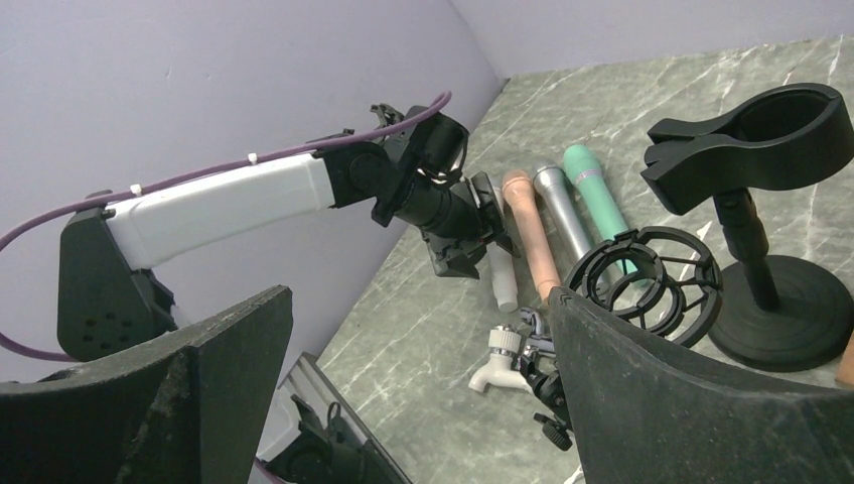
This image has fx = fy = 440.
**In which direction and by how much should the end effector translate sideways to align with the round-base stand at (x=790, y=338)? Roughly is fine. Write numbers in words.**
Right by thirty centimetres.

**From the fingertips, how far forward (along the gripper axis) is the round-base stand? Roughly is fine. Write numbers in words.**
Nine centimetres.

